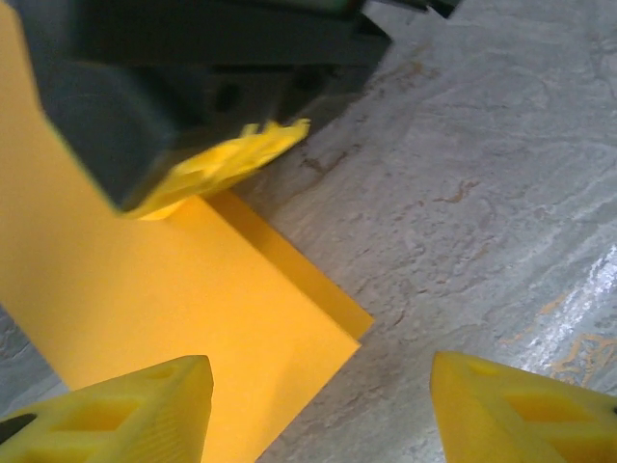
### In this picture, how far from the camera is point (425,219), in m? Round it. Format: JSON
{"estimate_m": 0.13}

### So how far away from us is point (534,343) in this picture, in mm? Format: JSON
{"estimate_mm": 123}

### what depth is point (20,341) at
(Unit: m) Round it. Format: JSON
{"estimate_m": 0.16}

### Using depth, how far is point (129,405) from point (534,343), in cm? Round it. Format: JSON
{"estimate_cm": 12}

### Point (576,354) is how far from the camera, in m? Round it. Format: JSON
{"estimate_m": 0.12}

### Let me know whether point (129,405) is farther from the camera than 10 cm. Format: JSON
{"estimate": false}

